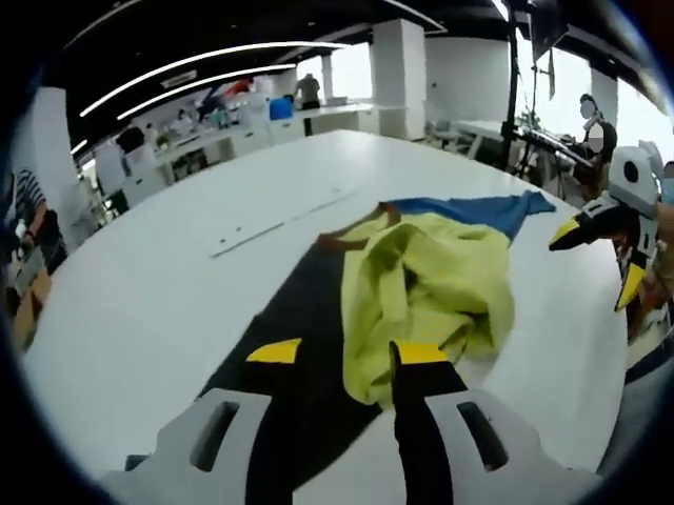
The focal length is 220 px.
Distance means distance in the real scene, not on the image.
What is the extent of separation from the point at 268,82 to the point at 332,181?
20.275 feet

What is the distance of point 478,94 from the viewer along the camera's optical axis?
2757 mm

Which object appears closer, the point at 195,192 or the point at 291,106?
the point at 195,192

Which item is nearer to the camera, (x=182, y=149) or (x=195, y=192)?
(x=195, y=192)

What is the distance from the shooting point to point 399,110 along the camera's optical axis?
3.158m

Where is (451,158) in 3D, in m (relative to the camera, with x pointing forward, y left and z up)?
(0.597, -0.322, 0.281)

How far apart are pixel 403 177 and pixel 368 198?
0.136 meters

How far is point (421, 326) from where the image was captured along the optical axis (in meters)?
0.168

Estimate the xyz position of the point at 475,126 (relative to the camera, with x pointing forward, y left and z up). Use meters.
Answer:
(1.574, -1.178, 1.123)

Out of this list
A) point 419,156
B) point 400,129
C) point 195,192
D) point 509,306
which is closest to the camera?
point 509,306

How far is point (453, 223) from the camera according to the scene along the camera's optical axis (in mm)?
309

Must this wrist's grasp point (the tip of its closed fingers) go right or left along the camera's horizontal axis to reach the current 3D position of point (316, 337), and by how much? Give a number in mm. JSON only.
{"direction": "left", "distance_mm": 25}

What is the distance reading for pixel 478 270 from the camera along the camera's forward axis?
0.164 meters

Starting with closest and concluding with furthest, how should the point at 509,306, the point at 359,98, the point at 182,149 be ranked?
the point at 509,306 → the point at 182,149 → the point at 359,98

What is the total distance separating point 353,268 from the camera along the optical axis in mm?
257

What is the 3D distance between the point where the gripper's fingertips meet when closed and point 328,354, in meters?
0.066

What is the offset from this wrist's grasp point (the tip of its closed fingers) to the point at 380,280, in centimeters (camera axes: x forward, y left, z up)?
(6.2, -3.1, 2.4)

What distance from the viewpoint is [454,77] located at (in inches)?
113.69

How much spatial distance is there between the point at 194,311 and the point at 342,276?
0.186m

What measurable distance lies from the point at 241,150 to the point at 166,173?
0.808m

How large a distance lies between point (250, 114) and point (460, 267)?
92.59 inches

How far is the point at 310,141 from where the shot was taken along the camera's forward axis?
2.694 feet

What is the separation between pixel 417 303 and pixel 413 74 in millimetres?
4267

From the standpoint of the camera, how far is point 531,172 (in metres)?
1.691

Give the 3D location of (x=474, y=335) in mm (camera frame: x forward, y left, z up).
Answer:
(167, -115, -77)

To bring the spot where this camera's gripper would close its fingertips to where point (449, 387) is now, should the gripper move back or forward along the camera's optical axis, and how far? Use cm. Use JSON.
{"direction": "back", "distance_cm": 6.0}

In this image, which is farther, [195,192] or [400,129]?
[400,129]
